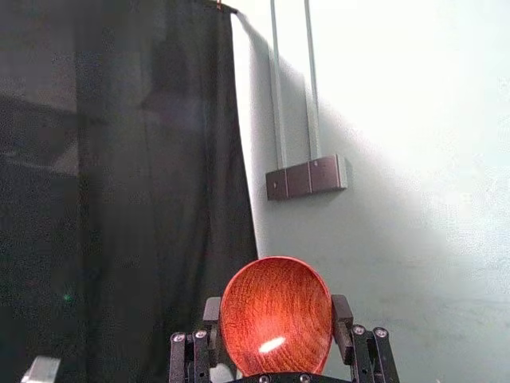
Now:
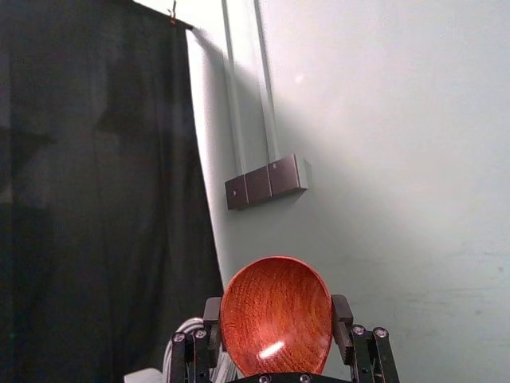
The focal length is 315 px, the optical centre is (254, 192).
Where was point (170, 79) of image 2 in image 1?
[215, 67]
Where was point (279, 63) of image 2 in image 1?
[326, 58]
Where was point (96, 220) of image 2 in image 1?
[147, 207]
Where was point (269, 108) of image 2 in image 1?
[313, 103]
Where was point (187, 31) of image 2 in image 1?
[232, 15]
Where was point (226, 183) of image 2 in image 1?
[267, 174]
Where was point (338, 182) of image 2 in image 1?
[378, 185]
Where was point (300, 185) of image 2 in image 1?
[340, 184]
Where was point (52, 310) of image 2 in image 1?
[113, 286]
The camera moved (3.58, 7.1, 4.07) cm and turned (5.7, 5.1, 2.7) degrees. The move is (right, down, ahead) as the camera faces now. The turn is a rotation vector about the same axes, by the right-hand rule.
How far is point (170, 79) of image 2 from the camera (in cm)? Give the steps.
Match in image 1: (215, 67)
Lens distortion: small
Corrected for the turn = (215, 67) rotated by (-5.7, -5.1, -2.7) degrees = (183, 103)
Shift in y = 103 - 79 = 24 px
Pixels from centre = 103 - 192 = -89 px
Depth = (focal length * move down - pixels from centre * move ahead) / shift = (315 * 7.1 - (-89) * 4.07) / 24 = (2236.5 - (-362.23)) / 24 = 2598.73 / 24 = 108.3 cm
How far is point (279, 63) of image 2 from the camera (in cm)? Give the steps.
Match in image 1: (326, 58)
Lens distortion: small
Corrected for the turn = (326, 58) rotated by (-5.7, -5.1, -2.7) degrees = (290, 93)
Shift in y = 93 - 63 = 30 px
Pixels from centre = 93 - 192 = -99 px
Depth = (focal length * move down - pixels from centre * move ahead) / shift = (315 * 7.1 - (-99) * 4.07) / 30 = (2236.5 - (-402.93)) / 30 = 2639.43 / 30 = 88.0 cm
